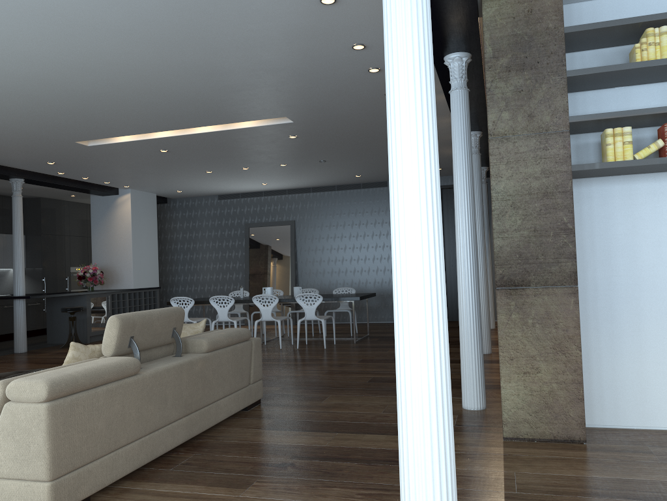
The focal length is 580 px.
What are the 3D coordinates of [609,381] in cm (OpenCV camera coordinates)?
(191, 91, 401)

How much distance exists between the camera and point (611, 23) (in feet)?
12.1

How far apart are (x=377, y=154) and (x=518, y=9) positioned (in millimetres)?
5528

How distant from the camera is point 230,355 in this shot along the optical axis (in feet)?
15.1

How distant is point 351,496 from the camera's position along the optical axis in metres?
2.98

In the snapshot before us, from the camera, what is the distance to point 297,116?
685cm

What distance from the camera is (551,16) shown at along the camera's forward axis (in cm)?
378

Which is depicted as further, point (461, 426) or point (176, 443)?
point (461, 426)

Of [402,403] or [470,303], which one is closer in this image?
[402,403]

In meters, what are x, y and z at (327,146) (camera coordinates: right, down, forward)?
(-0.08, -1.54, 8.59)

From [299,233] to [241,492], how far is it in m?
9.87

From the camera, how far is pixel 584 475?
314 cm

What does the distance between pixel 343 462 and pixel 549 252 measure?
1864 millimetres

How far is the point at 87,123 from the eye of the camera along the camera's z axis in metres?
6.79

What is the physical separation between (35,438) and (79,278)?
890 cm

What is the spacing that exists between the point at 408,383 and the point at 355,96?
15.7ft

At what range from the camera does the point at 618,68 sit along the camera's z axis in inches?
144

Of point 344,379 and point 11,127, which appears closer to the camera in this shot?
point 344,379

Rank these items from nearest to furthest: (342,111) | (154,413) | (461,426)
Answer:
(154,413) → (461,426) → (342,111)

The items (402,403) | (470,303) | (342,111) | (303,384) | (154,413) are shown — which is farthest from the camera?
(342,111)

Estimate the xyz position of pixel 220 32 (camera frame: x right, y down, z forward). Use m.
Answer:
(-0.86, -1.65, 4.39)

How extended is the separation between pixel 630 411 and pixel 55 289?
1209 cm

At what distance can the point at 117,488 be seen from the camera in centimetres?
322
